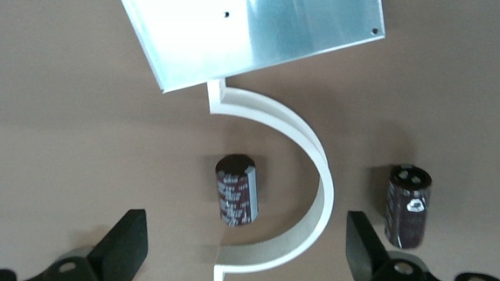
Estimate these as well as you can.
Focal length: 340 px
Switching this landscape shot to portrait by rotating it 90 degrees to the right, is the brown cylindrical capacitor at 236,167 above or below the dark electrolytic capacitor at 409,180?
Above
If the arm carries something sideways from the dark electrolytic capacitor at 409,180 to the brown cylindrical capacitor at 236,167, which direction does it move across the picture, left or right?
Left
